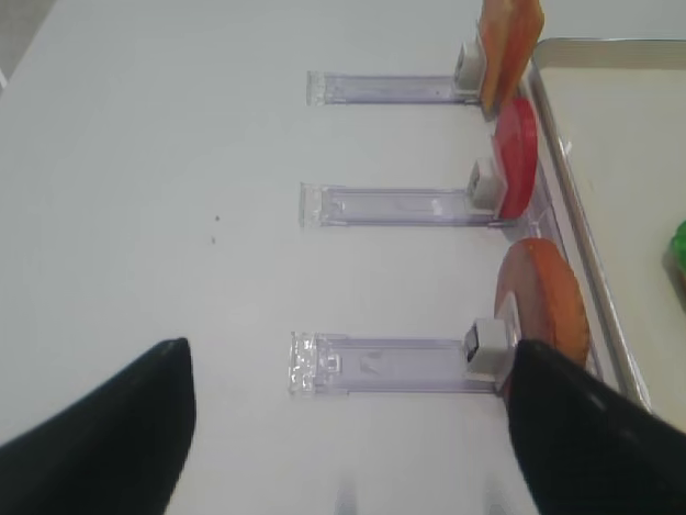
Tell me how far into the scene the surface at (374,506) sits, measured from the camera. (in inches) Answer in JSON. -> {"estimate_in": 11.6}
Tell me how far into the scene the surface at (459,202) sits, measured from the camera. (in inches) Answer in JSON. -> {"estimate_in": 16.0}
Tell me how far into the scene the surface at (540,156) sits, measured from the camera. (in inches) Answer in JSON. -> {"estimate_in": 16.8}
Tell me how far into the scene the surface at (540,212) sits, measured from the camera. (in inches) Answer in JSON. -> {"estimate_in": 15.7}
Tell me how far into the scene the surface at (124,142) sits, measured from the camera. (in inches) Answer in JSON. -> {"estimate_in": 17.8}
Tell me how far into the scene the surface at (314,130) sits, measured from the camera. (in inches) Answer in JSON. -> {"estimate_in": 18.0}
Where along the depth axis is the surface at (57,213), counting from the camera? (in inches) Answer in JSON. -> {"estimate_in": 16.1}
